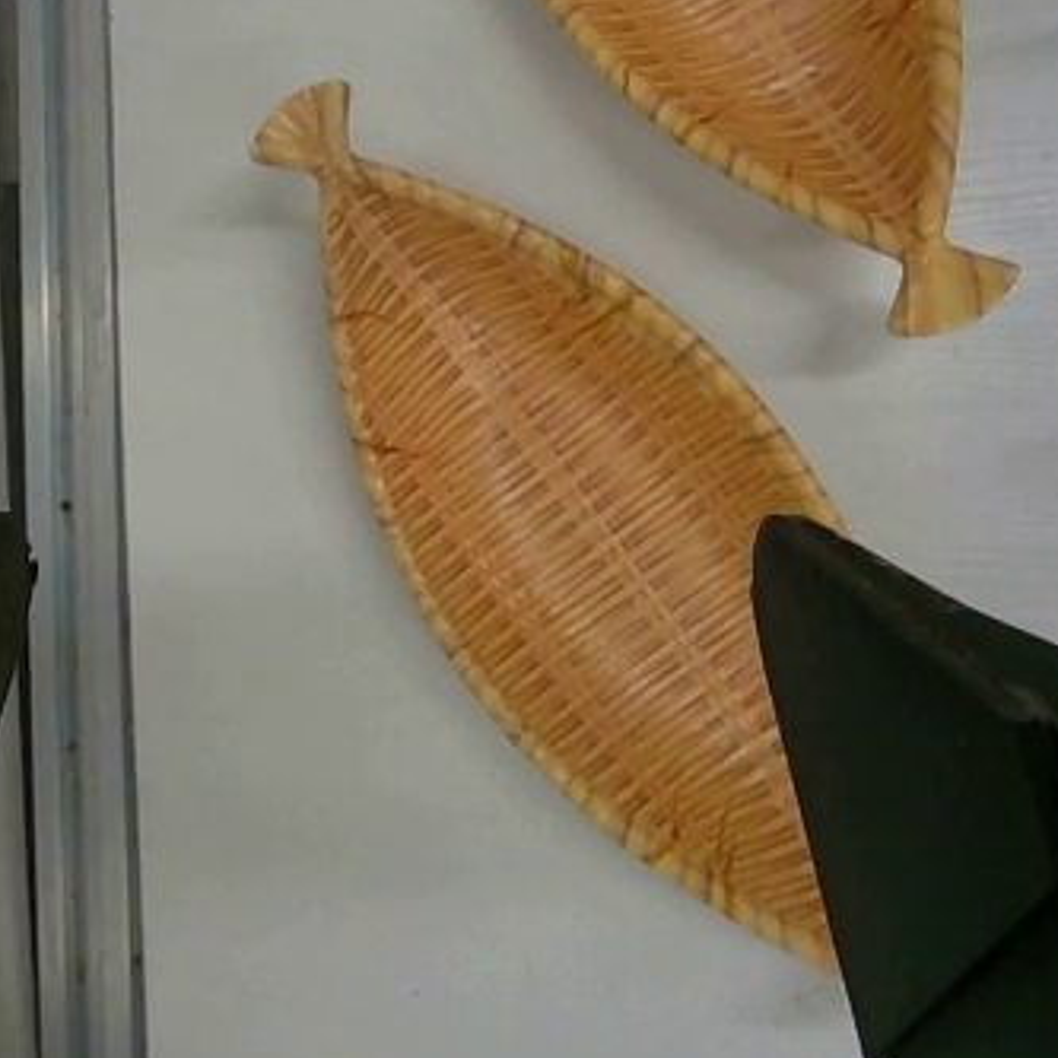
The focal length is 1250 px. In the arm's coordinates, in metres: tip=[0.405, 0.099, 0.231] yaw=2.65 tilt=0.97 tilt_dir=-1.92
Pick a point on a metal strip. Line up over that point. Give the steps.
Metal strip: pixel (81, 748)
Spot straight below the gripper: (585, 512)
Error right in the picture ≈ -0.187 m
Error up in the picture ≈ -0.083 m
Picture right, in the arm's axes = (cos(yaw), sin(yaw)) = (cos(2.65), sin(2.65)) = (-0.882, 0.472)
Picture up, in the arm's axes = (-sin(yaw), cos(yaw)) = (-0.472, -0.882)
Move = error right * picture right + error up * picture up = -0.187 * (-0.882, 0.472) + (-0.083) * (-0.472, -0.882) = (0.204, -0.015) m
New position = tip + move = (0.405, 0.099) + (0.204, -0.015) = (0.609, 0.084) m
Distance to move = sqrt(0.204^2 + (-0.015)^2) = 0.205 m
Lined up already (within 0.02 m)? 0.205 >= 0.02, so no
